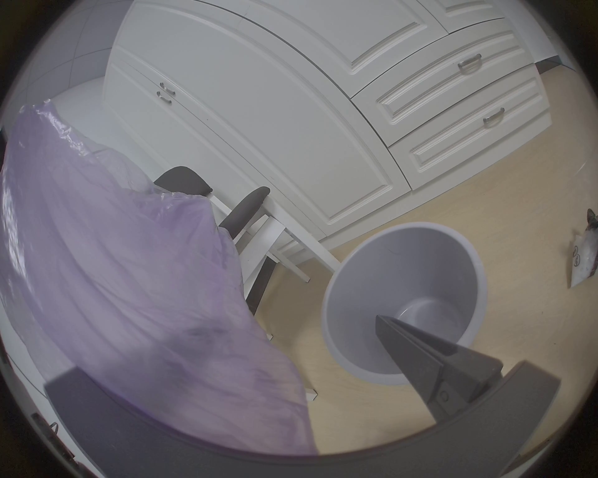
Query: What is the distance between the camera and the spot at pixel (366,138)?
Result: 422 mm from the camera.
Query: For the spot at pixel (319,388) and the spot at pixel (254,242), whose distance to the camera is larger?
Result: The more distant is the spot at pixel (319,388).
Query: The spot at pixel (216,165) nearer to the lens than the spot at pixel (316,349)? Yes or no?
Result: no
